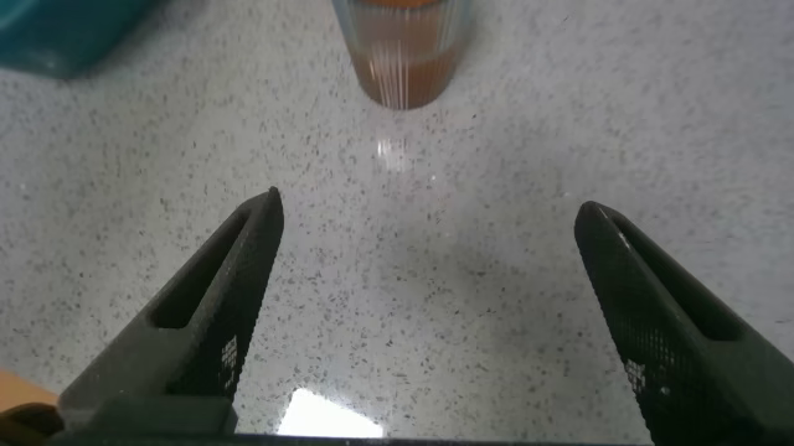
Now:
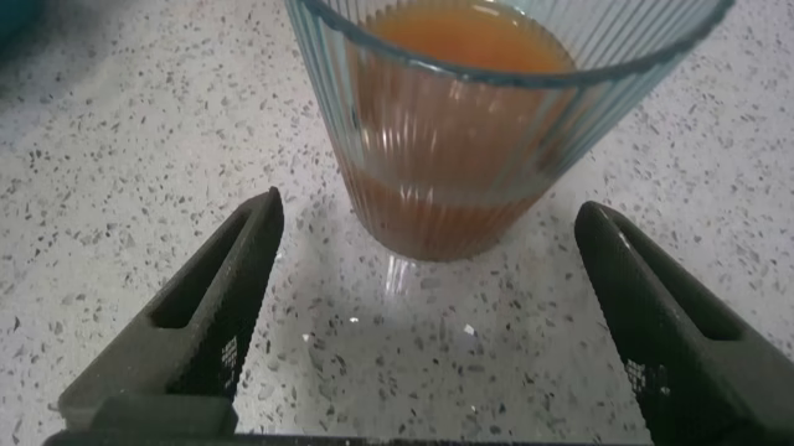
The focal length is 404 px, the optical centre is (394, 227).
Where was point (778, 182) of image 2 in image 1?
[612, 62]
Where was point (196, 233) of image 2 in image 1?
[276, 99]
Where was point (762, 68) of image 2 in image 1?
out of view
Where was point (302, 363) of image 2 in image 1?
[335, 160]
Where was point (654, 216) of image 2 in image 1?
[531, 83]
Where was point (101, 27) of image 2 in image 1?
out of view
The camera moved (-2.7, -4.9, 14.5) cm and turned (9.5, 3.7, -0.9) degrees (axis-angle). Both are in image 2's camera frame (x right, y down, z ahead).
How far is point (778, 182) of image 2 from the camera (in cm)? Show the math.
Match in image 1: (612, 62)
Lens distortion: small
Without the rotation = (612, 62) rotated by (-9.5, -3.7, 0.9) degrees = (572, 143)
Parallax in x = 572 - 778 = -206 px
Pixels from centre = 572 - 394 = 178 px
Depth = (focal length * move right - pixels from centre * move ahead) / parallax = (404 * (-2.7) - 178 * 14.5) / (-206) = (-1090.8 - 2581) / (-206) = -3671.8 / (-206) = 17.8 cm
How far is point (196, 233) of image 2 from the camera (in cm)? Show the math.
Match in image 1: (276, 99)
Lens distortion: small
Without the rotation = (276, 99) rotated by (-9.5, -3.7, 0.9) degrees = (254, 166)
Parallax in y = 166 - 233 = -67 px
Pixels from centre = 166 - 227 = -61 px
Depth = (focal length * move down - pixels from centre * move ahead) / parallax = (404 * (-4.9) - (-61) * 14.5) / (-67) = (-1979.6 - (-884.5)) / (-67) = -1095.1 / (-67) = 16.3 cm
